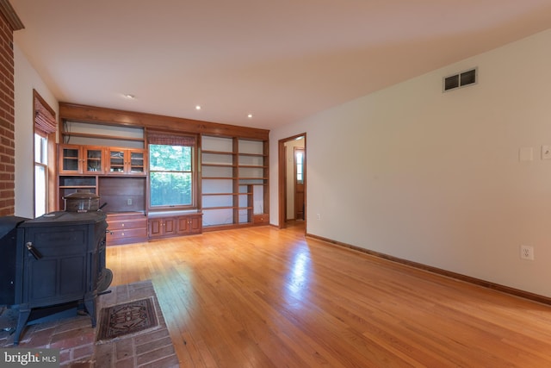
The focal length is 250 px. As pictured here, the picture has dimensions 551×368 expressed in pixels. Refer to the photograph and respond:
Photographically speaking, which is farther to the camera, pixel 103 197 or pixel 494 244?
pixel 103 197

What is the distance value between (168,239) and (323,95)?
158 inches

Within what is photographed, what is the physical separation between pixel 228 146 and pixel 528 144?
5330 millimetres

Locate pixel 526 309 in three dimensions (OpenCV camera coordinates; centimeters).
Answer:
(225, 113, 223)

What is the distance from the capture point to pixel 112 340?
1808 mm

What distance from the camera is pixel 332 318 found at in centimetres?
209

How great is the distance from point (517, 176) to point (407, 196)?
1149mm

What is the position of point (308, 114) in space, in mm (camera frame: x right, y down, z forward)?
(680, -1430, 5113)

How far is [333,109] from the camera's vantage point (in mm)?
4629

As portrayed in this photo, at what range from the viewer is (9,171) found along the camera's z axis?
7.08 ft

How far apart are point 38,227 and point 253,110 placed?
147 inches

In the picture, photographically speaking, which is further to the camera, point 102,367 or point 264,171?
point 264,171

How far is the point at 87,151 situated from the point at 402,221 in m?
5.36

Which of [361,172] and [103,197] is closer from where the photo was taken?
[361,172]

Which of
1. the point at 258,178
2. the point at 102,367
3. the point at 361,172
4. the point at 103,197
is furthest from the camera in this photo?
the point at 258,178

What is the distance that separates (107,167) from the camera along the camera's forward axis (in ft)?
15.1

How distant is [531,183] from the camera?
7.97ft

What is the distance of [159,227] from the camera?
4988 millimetres

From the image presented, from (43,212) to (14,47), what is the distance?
8.68 feet

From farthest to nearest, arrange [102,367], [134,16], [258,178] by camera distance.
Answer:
[258,178] → [134,16] → [102,367]

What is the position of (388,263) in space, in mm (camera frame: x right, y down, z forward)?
(1603, 1121, 3529)

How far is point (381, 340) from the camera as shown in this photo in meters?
1.79

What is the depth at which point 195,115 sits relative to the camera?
202 inches
